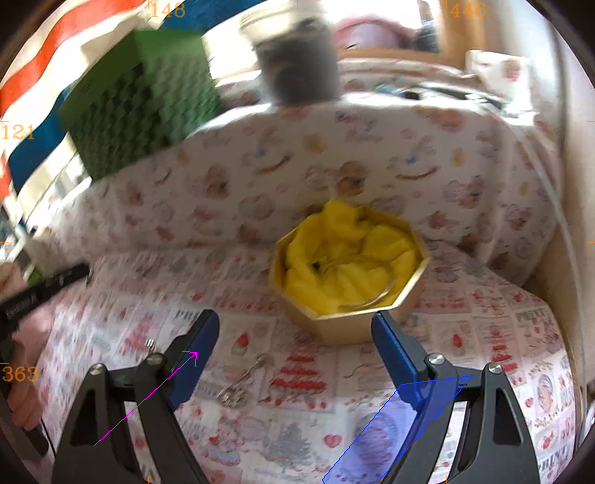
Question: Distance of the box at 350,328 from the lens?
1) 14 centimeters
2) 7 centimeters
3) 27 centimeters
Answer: 1

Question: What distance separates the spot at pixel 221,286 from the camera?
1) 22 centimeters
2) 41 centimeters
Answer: 1

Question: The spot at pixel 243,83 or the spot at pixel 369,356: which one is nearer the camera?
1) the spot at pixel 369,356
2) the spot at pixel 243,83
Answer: 1

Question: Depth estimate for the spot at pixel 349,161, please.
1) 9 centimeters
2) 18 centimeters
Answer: 2

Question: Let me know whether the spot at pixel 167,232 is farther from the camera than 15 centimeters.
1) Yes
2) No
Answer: 1

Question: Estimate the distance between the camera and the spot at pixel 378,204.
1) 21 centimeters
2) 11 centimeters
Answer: 1

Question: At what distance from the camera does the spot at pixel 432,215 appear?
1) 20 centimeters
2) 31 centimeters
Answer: 1

